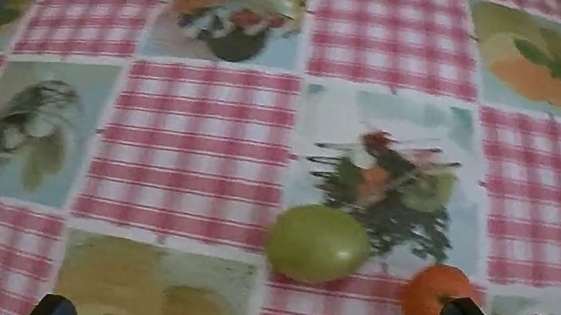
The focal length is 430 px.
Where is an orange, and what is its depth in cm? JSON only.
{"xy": [440, 284], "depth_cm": 19.2}
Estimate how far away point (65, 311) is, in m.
0.097
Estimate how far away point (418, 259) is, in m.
0.227
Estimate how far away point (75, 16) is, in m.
0.338
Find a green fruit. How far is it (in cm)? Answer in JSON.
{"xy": [315, 242], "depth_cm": 20.3}
